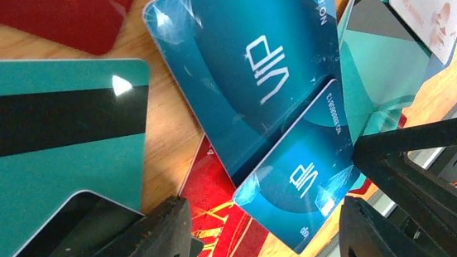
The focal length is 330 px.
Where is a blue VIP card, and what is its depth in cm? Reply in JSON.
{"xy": [291, 192], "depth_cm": 12.6}
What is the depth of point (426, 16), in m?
0.150
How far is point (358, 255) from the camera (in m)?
0.083
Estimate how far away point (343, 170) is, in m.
0.151
